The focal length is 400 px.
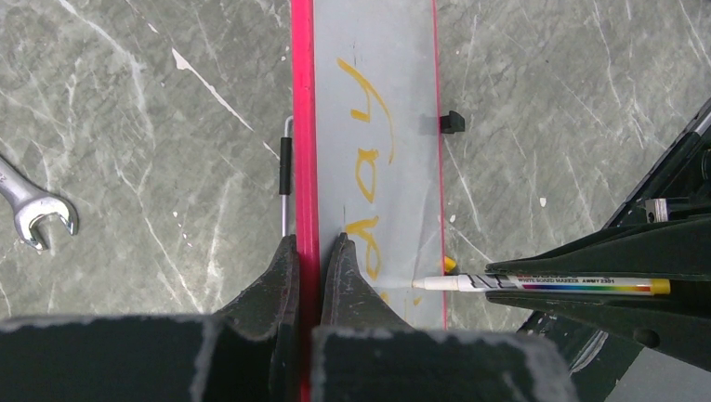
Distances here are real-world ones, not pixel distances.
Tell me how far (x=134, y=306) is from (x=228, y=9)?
0.912 feet

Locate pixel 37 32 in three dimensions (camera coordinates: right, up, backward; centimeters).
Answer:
(-26.9, 14.3, -32.4)

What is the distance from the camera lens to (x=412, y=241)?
0.837ft

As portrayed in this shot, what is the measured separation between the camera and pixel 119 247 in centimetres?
33.2

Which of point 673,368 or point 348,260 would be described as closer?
point 348,260

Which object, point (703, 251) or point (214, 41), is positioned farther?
point (214, 41)

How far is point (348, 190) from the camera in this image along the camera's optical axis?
0.15m

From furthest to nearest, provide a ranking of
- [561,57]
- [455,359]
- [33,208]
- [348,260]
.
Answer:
1. [561,57]
2. [33,208]
3. [348,260]
4. [455,359]

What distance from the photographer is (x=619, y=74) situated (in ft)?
1.53

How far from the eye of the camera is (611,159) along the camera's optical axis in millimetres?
458

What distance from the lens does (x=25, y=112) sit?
319 millimetres

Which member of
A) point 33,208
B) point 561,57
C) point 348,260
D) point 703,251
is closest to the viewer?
point 348,260

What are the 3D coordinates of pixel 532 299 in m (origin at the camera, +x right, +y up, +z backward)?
(0.091, -0.051, -0.210)

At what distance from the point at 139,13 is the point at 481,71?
1.094 ft

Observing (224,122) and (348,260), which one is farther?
(224,122)

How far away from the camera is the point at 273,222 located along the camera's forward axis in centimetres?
36.5

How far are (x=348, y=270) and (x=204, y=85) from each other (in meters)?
0.31

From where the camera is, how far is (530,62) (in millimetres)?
438

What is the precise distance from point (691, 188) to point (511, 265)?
1.303 feet

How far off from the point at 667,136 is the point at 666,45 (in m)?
0.11

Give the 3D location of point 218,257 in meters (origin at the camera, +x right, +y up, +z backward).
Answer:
(-0.122, -0.050, -0.352)

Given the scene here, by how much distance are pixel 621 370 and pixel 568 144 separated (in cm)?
25.3

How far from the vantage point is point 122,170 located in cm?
33.5
